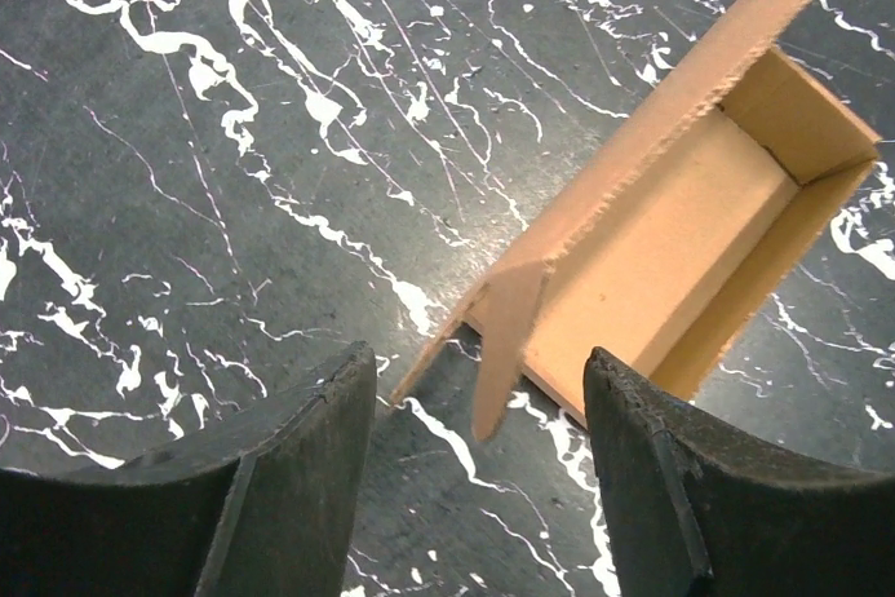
Query: What's the remaining forward stroke to the cardboard seen at (639, 273)?
a. 4 in b. 2 in
Result: a.
Query: You're trying to reach the cardboard seen at (639, 273). Move left or right?
a. right b. left
Result: a.
